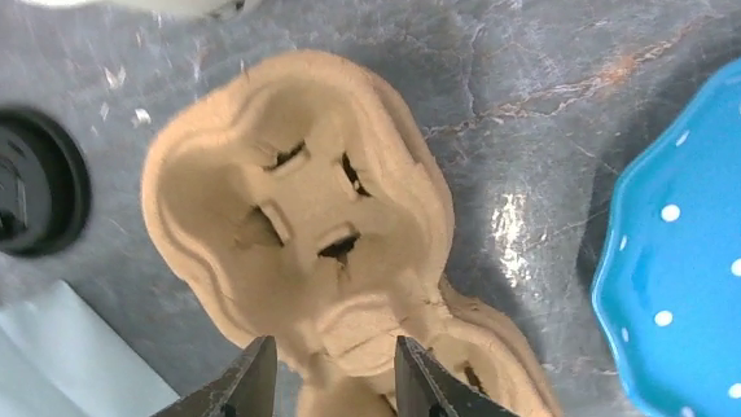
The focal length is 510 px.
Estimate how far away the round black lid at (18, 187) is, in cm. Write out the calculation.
Real size ~ 8.2 cm
Opposite edges: (18, 109), (18, 255)
Size in pixels = 255 - 109 = 146 px
Distance from the camera = focal length * real size / size in pixels = 510 * 8.2 / 146 = 28.6 cm
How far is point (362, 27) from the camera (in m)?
0.23
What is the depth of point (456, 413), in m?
0.09
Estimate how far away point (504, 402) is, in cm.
20.4
